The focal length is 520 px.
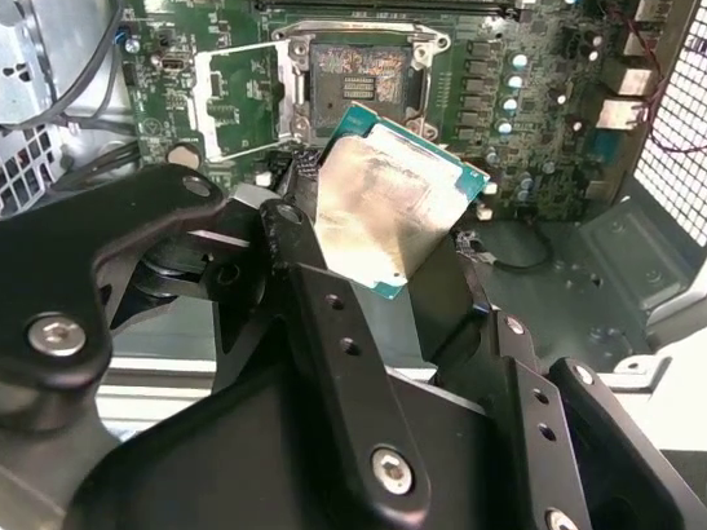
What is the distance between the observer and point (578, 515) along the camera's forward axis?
2.84 inches

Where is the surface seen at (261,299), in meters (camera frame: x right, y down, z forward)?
(-0.018, 0.006, 0.098)

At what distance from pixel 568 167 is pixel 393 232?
0.238 meters

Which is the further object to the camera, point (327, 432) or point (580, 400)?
point (580, 400)

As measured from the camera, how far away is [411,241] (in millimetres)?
152

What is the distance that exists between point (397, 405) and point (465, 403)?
0.081 ft

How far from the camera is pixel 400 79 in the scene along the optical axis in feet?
0.987

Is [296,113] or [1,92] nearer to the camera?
[1,92]

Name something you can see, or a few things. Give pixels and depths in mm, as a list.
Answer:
- cpu cover [237, 100]: 313 mm

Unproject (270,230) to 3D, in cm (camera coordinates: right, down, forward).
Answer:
(-1.7, -0.7, 10.4)

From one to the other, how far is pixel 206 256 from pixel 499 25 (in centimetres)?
25.3

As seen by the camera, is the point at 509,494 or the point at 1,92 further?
the point at 1,92

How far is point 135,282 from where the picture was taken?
0.322ft

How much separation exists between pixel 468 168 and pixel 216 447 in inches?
4.08

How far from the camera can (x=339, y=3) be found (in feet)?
0.913

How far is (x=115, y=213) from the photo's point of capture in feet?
0.272

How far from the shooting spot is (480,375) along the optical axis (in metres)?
0.107

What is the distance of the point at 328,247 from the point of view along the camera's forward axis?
0.152 metres
